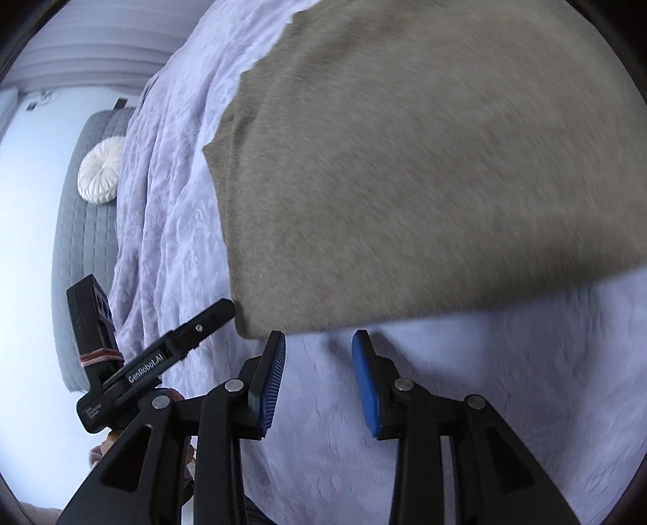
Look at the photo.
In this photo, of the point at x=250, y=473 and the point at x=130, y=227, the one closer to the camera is the point at x=250, y=473.
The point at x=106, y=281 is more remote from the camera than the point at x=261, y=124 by 22.4 inches.
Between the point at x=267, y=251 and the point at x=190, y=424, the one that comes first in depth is the point at x=190, y=424.
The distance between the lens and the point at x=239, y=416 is 2.7 inches.
